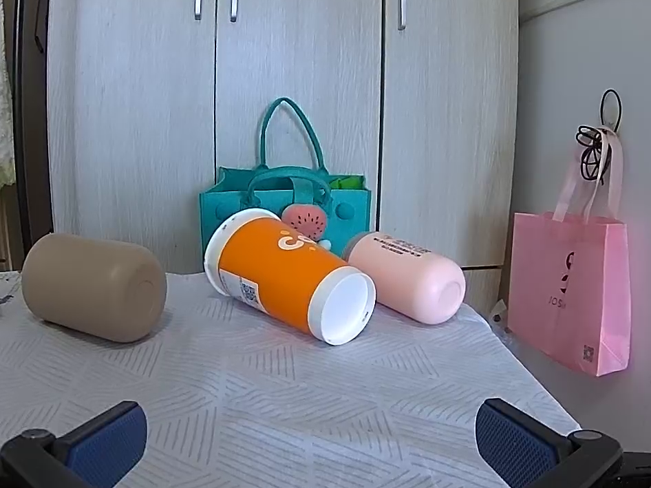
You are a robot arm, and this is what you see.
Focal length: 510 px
The orange paper cup has a width of 0.069 meters.
The z-distance from the camera to the orange paper cup is 0.411 meters.
